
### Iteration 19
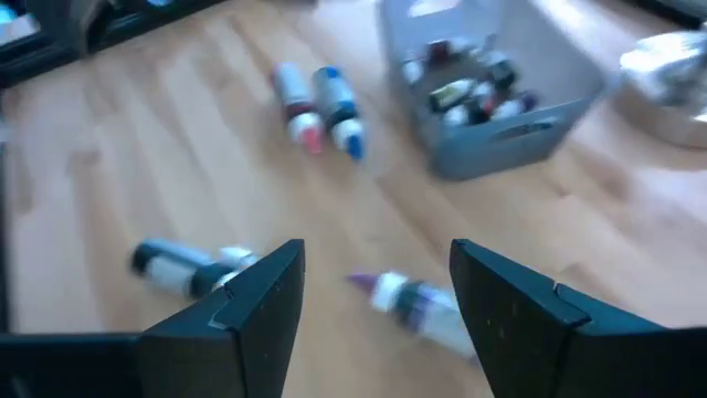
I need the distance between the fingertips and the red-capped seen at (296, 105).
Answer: About 10.9 inches
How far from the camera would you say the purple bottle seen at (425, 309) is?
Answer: About 9.5 inches
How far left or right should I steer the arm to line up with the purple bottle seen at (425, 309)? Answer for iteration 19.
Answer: Right 1.5 inches

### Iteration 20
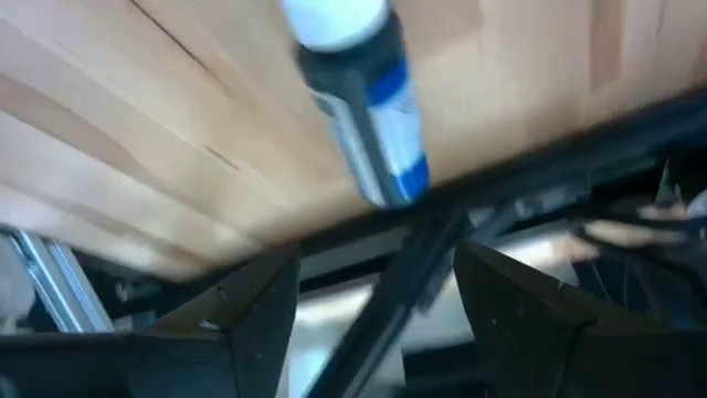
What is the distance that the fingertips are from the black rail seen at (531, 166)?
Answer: About 4.5 inches
